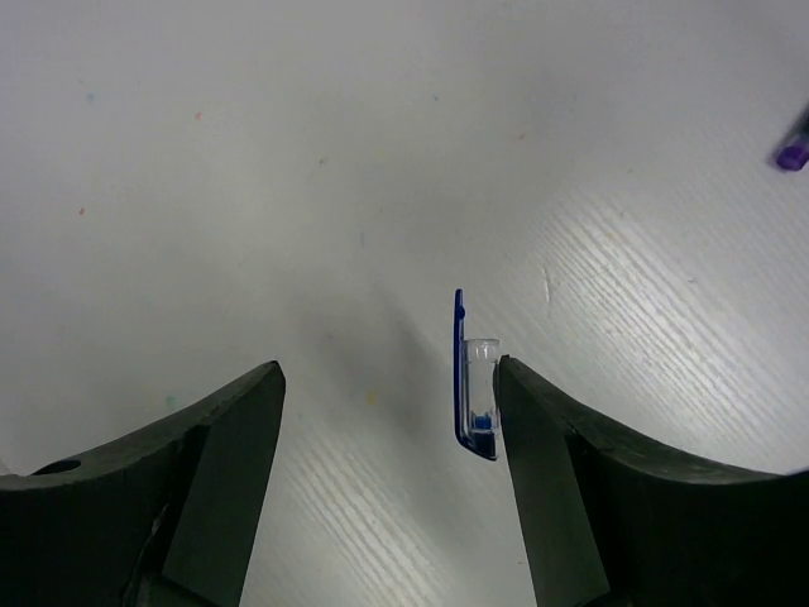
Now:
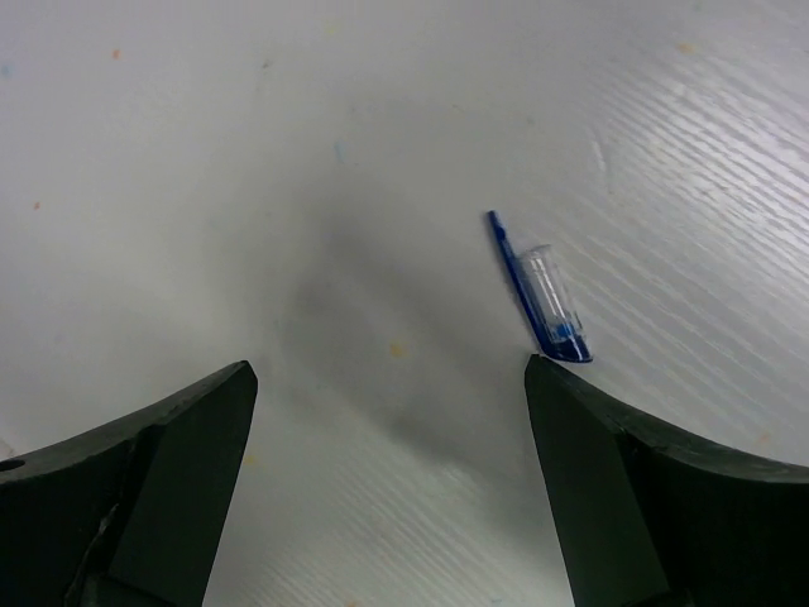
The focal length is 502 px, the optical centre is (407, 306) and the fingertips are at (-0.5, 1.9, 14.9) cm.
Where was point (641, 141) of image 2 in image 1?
[575, 287]
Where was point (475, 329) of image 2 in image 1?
[429, 392]
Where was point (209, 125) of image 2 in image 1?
[264, 193]
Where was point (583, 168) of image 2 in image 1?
[534, 296]
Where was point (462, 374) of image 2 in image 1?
[414, 427]
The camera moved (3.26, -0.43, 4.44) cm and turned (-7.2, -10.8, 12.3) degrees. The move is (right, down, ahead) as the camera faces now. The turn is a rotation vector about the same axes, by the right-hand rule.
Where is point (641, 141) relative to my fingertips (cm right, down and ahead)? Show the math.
Match in image 1: (575, 287)
Lens distortion: small
With the camera's turn undone = (575, 287) rotated by (7.2, 10.8, -12.3) degrees = (676, 169)
Shift in x = 676 − 641 = 35 px
Pixels from centre = 676 − 407 = 269 px
Depth = (focal length × move right − pixels from centre × move ahead) / shift = (502 × 3.26 − 269 × 4.44) / 35 = (1636.52 − 1194.36) / 35 = 442.16 / 35 = 12.6 cm
Right of the camera = (x − centre x) × depth / focal length = (641 − 407) × 12.6 / 502 = 5.9 cm
Down from the camera = (y − centre y) × depth / focal length = (141 − 306) × 12.6 / 502 = -4.1 cm
Offset = (right, down, depth) − fingertips = (5.9, -4.1, 12.6) − (-0.5, 1.9, 14.9) = (6.4, -6.0, -2.3) cm
Between the fingers? no
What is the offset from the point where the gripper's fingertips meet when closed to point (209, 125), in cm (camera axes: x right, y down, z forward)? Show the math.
Match in image 1: (264, 193)
Lens distortion: small
With the camera's turn undone = (264, 193) rotated by (7.2, 10.8, -12.3) degrees = (332, 154)
Shift in x = 332 − 209 = 123 px
Pixels from centre = 332 − 407 = -75 px
Depth = (focal length × move right − pixels from centre × move ahead) / shift = (502 × 3.26 − (-75) × 4.44) / 123 = (1636.52 − (-333)) / 123 = 1969.52 / 123 = 16.0 cm
Right of the camera = (x − centre x) × depth / focal length = (209 − 407) × 16.0 / 502 = -6.3 cm
Down from the camera = (y − centre y) × depth / focal length = (125 − 306) × 16.0 / 502 = -5.8 cm
Offset = (right, down, depth) − fingertips = (-6.3, -5.8, 16.0) − (-0.5, 1.9, 14.9) = (-5.8, -7.7, 1.1) cm
Between the fingers? no
